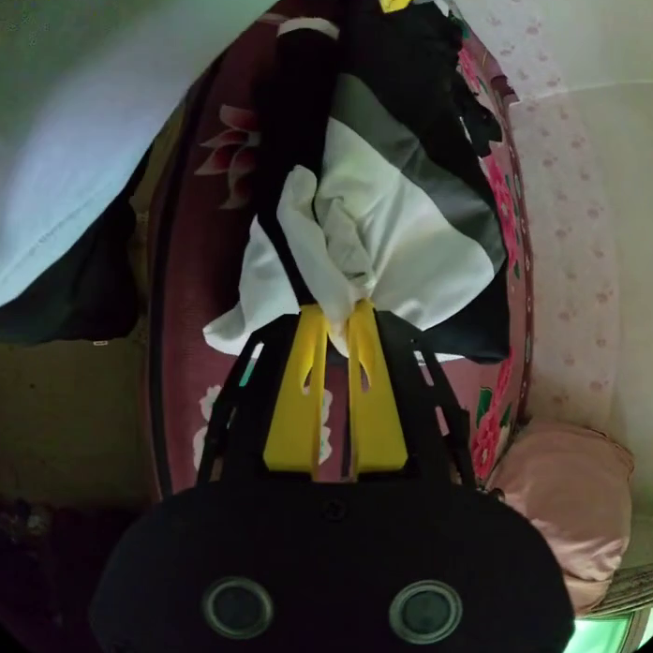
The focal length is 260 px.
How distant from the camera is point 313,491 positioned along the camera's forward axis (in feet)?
0.167

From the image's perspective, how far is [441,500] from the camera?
0.155 feet

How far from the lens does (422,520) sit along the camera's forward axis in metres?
0.044

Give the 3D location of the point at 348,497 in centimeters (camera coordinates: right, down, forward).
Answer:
(0.4, 3.6, 5.0)

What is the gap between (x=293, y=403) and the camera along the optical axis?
0.076 meters

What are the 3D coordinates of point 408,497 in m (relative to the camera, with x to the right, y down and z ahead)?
(0.017, 0.037, 0.049)

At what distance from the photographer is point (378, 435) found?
0.222 feet

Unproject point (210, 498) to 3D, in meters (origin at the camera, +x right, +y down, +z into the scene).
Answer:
(-0.026, 0.039, 0.049)

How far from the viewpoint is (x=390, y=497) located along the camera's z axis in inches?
1.93

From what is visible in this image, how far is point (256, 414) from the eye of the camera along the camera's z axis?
73mm

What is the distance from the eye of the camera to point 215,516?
0.045 meters

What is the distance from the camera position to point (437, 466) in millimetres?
59
